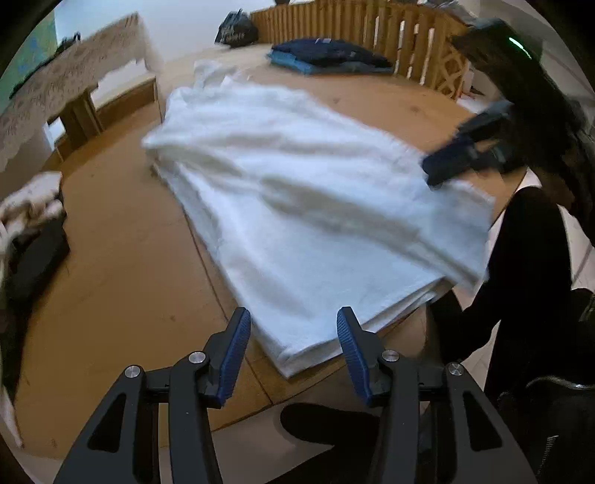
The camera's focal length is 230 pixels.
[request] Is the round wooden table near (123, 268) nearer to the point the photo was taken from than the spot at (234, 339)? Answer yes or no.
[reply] No.
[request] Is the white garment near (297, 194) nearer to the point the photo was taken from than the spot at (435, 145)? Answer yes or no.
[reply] Yes.
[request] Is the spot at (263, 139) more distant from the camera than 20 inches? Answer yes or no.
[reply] No.
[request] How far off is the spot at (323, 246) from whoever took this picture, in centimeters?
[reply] About 17.7 centimeters.
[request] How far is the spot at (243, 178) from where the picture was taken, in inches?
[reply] About 8.3 inches.
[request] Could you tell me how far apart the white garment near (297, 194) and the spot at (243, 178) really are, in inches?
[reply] About 2.3 inches.
